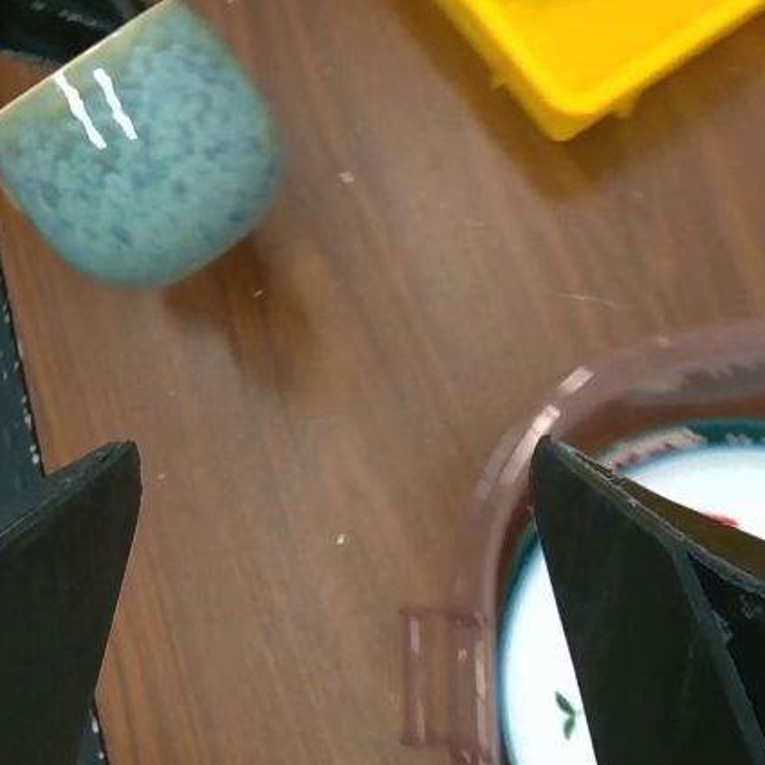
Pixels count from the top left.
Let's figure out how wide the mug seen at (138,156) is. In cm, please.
Roughly 9.5 centimetres.
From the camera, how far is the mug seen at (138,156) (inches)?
The depth is 9.5 inches.
